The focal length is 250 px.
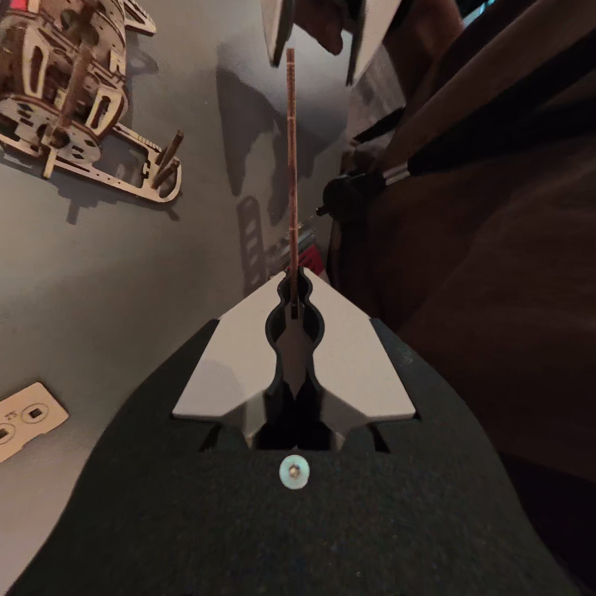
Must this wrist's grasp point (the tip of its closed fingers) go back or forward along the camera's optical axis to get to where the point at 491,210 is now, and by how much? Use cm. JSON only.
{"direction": "forward", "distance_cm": 3.2}

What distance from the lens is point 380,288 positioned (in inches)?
10.40

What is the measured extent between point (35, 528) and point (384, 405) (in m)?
0.19

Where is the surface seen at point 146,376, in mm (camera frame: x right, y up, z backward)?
(-99, -51, -163)

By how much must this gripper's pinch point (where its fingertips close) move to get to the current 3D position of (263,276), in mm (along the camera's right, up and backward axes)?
(-32, 5, -75)

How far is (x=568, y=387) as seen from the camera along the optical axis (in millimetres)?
135

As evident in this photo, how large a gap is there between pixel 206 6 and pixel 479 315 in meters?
0.32

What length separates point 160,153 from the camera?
169mm

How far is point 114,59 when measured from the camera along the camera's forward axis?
0.13 metres

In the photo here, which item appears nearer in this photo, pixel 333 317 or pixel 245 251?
pixel 333 317

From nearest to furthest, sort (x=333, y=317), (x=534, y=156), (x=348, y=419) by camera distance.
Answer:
(x=348, y=419) < (x=333, y=317) < (x=534, y=156)

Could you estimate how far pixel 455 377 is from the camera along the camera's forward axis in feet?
0.59

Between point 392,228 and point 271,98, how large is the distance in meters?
0.17

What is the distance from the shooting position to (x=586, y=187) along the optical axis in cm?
14.1

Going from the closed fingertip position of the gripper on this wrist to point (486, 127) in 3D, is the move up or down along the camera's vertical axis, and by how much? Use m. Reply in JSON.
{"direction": "up", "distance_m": 0.103}

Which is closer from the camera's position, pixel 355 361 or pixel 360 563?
pixel 360 563

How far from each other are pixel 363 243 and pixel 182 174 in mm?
189

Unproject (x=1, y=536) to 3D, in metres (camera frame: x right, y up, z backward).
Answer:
(-0.141, -0.114, -0.119)

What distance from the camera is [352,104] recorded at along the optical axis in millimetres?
335

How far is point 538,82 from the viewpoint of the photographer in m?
0.15

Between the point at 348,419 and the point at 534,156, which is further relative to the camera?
the point at 534,156

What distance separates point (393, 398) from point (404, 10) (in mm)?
251

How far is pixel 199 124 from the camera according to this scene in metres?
0.19

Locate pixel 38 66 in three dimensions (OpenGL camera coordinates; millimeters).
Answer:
(-107, 95, -102)

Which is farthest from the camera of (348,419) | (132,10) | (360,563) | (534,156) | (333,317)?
(534,156)

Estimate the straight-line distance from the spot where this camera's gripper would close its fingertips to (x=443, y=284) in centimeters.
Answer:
12.8

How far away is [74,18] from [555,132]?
0.27 meters
